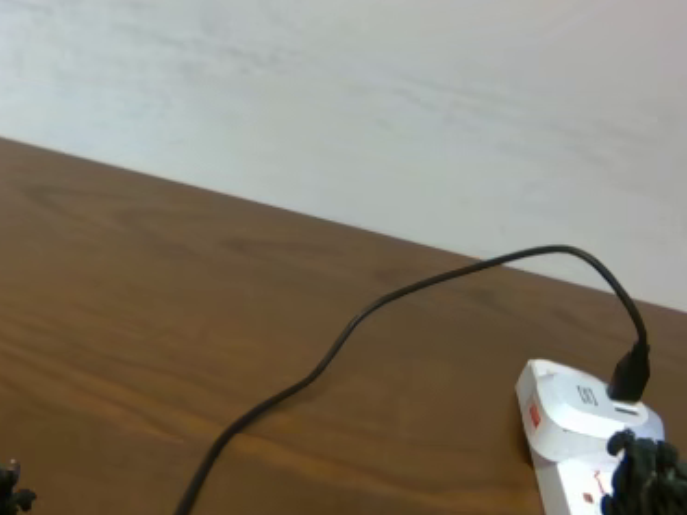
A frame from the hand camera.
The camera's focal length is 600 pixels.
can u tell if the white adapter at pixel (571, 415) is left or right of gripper right
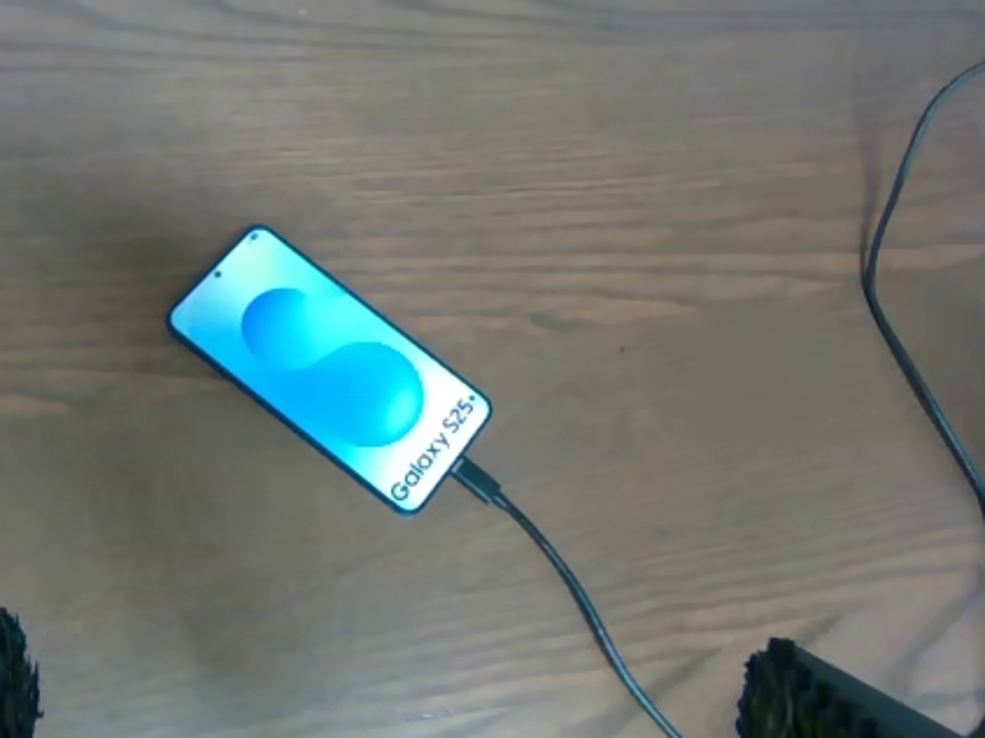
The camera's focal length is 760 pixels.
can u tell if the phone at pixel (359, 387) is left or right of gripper left
